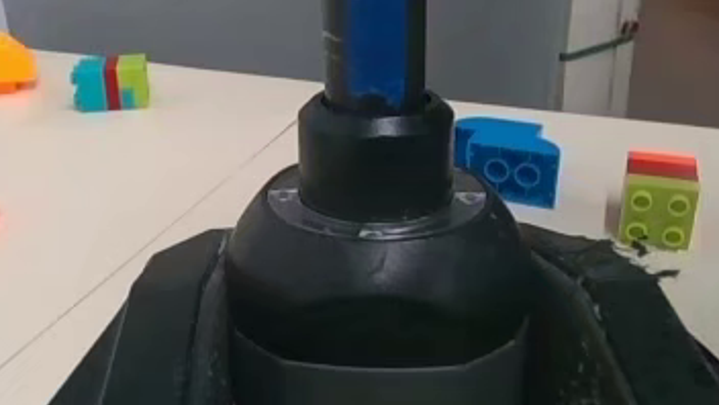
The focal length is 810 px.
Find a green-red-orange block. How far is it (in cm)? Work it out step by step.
Location: (658, 207)
Edge pixels: (621, 207), (694, 216)
Size in the image = √((694 − 621)² + (216 − 207)²) = 74 px
True size ≈ 3.1 cm
Distance from the camera = focal length × true size ÷ size in the image = 810 × 3.1 ÷ 74 = 33.9 cm
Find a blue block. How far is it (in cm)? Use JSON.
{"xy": [509, 154], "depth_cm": 40.8}
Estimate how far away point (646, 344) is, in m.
0.070
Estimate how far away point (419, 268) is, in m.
0.077
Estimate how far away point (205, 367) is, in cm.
7.2
